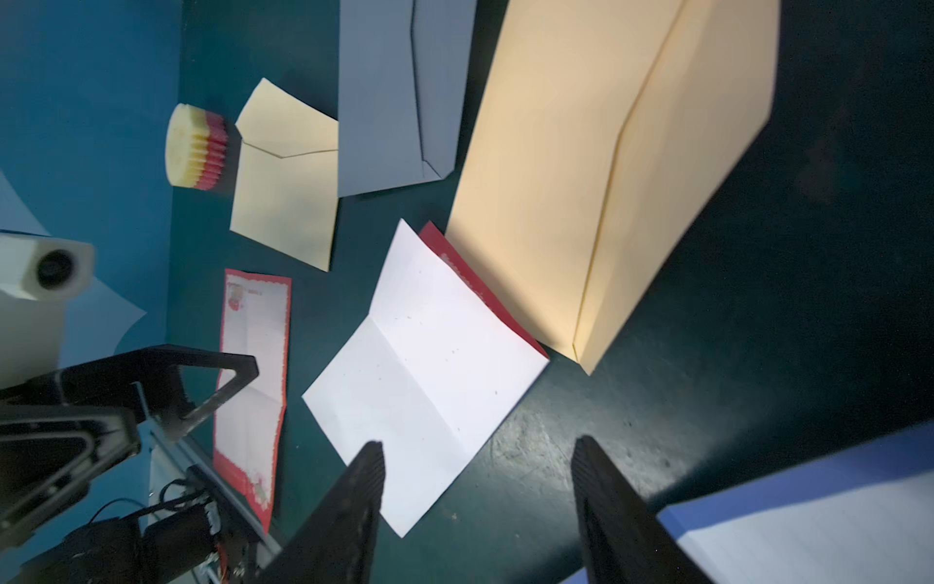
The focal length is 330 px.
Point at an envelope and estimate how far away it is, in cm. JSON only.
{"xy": [627, 104], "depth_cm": 16.5}
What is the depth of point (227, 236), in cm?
43.4
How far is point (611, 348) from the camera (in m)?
0.168
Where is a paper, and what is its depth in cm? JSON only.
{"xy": [423, 384], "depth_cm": 23.6}
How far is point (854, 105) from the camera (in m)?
0.122
